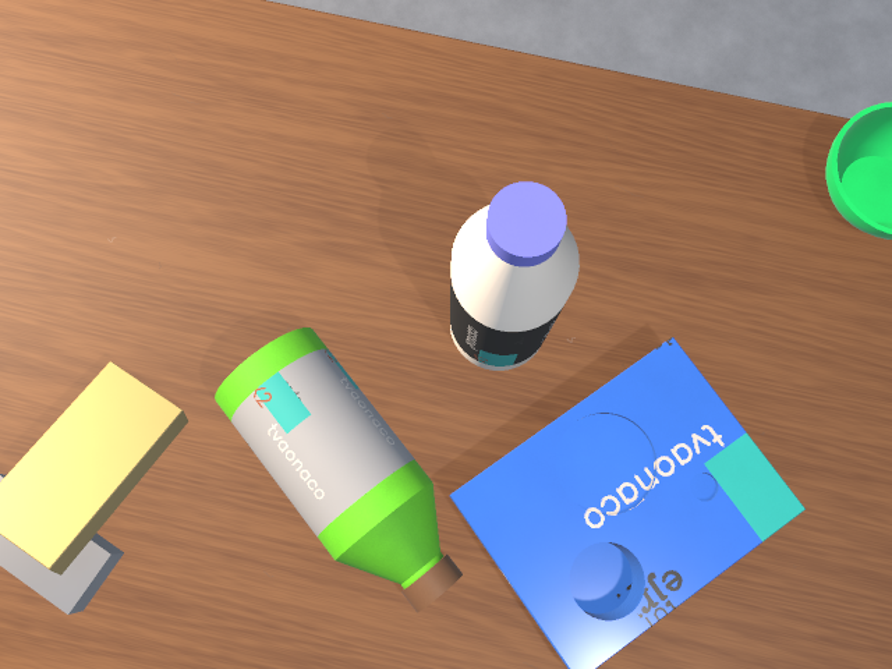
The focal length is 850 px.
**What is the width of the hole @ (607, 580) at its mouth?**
Roughly 3.8cm.

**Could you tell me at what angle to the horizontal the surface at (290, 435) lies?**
Roughly 17 deg.

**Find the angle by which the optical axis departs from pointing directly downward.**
Roughly 12 deg.

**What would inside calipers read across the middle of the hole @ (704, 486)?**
Roughly 1.5cm.

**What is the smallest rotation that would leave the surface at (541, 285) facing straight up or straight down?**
Roughly 67 deg.

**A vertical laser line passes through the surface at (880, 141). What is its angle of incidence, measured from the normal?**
Roughly 49 deg.

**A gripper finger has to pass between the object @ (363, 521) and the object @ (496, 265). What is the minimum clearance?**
Roughly 5.9cm.

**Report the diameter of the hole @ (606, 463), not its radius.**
Roughly 5.3cm.

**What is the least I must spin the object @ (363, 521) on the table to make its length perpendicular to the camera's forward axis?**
Roughly 51 deg.

